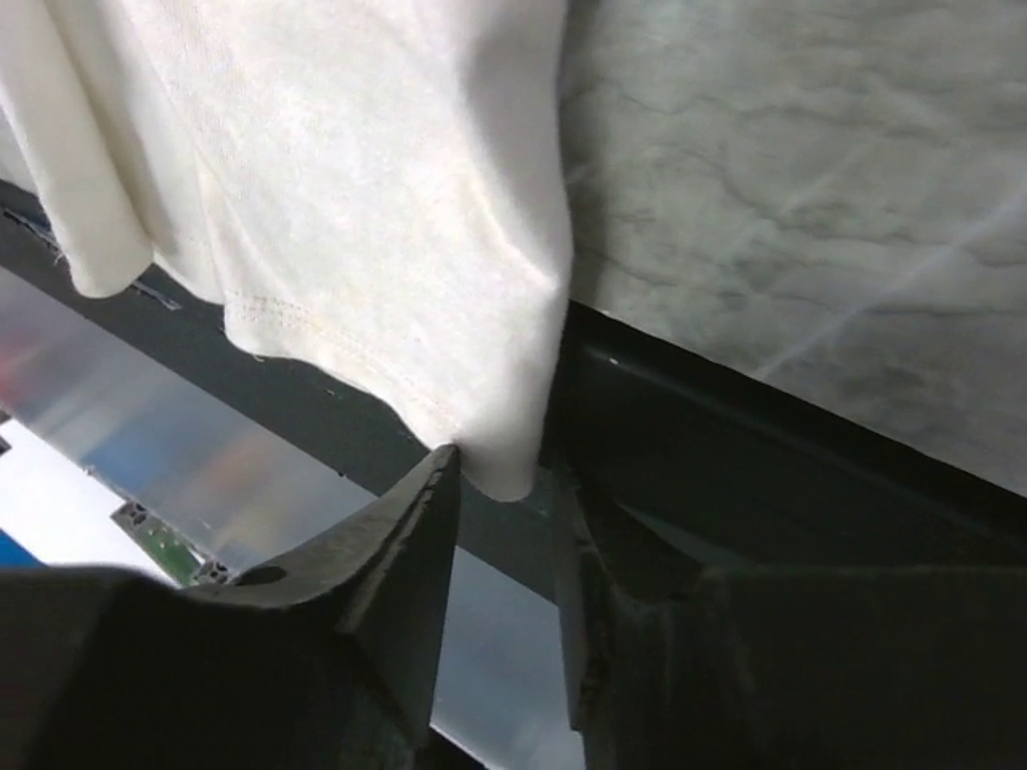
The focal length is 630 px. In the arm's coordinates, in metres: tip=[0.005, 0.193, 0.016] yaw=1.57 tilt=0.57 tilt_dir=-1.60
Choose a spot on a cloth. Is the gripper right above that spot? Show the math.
Cloth: pixel (337, 167)
Where the gripper would land: (503, 460)
Offset right in the image ≈ -0.032 m
Offset up in the image ≈ 0.065 m
Image right, in the arm's axes = (cos(yaw), sin(yaw)) = (cos(1.57), sin(1.57)) = (0.001, 1.000)
Image up, in the arm's axes = (-sin(yaw), cos(yaw)) = (-1.000, 0.001)
Move = offset right × image right + offset up × image up = -0.032 × (0.001, 1.000) + 0.065 × (-1.000, 0.001) = (-0.065, -0.032) m
Target = tip + move = (0.005, 0.193) + (-0.065, -0.032) = (-0.060, 0.161) m
Length of the move = √((-0.065)² + (-0.032)²) = 0.072 m
Lined up (within 0.02 m)? 0.072 ≥ 0.02, so no
